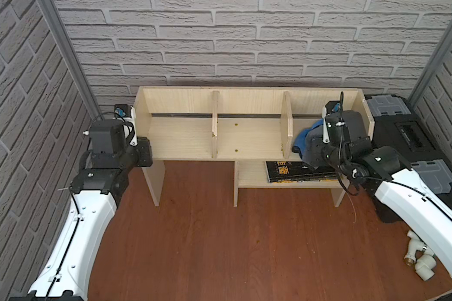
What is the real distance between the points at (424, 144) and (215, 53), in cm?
70.9
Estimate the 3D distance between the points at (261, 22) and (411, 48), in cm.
50.0
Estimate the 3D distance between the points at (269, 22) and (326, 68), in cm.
27.1
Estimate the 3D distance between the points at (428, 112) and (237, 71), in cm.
68.1
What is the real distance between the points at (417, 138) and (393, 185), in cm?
55.8
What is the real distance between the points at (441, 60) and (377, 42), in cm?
21.6
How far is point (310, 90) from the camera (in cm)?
81.2
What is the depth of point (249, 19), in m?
0.94
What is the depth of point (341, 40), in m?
1.00
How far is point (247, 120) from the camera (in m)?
0.89
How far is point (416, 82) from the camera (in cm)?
110.9
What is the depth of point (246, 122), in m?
0.88
